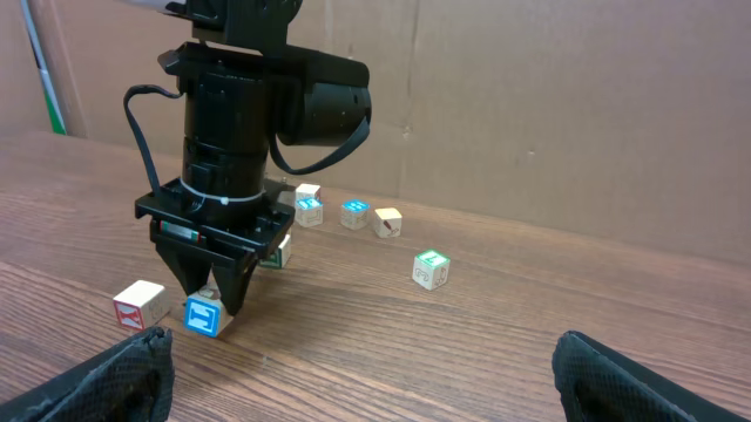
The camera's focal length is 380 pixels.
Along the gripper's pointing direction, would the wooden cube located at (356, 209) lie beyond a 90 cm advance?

no

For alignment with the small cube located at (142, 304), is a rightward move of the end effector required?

no

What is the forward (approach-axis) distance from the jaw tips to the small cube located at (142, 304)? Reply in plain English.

The approach depth from the fingertips to the small cube located at (142, 304) is about 19.3 cm.

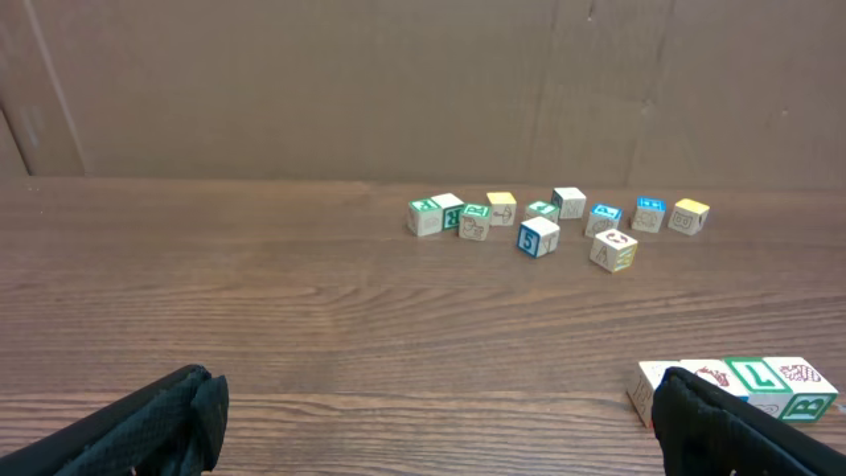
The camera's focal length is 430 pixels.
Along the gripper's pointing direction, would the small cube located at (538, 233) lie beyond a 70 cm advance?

no

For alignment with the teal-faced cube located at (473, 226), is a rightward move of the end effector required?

yes

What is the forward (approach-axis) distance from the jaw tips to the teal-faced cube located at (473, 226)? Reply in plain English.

The approach depth from the fingertips to the teal-faced cube located at (473, 226) is about 36.7 cm.

